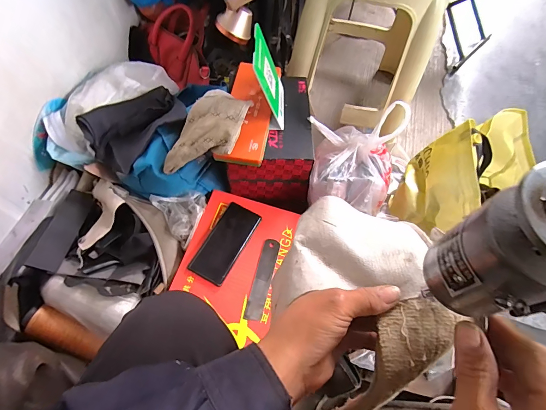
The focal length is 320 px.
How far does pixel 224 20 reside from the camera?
0.628m

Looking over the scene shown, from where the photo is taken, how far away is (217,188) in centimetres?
68.0

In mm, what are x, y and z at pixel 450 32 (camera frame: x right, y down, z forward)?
(541, -523, 988)

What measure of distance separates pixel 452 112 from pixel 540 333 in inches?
30.53

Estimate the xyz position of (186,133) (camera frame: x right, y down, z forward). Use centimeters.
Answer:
(-15.4, -12.6, 57.3)

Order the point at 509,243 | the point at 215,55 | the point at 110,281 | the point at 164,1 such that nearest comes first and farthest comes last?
the point at 509,243 → the point at 110,281 → the point at 164,1 → the point at 215,55

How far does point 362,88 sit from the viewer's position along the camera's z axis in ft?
3.068

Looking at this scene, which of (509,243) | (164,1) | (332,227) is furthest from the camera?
(164,1)

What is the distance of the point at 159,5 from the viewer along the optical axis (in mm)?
720

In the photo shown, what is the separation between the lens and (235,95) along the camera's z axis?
2.037ft

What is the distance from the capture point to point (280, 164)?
602mm

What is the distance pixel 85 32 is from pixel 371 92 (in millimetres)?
718

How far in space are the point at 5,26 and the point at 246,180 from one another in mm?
444

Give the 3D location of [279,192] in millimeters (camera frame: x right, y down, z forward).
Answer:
(14, -26, 689)

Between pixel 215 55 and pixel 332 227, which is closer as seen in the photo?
pixel 332 227

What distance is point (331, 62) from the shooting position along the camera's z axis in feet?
3.097

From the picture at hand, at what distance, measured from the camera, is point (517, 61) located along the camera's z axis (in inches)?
39.47

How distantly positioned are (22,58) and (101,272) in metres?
0.376

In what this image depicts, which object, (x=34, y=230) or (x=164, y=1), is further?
(x=164, y=1)

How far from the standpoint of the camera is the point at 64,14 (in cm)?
58.8

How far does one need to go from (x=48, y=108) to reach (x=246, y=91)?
14.41 inches

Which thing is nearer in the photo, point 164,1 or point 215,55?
point 164,1

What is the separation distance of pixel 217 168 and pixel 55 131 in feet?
0.975
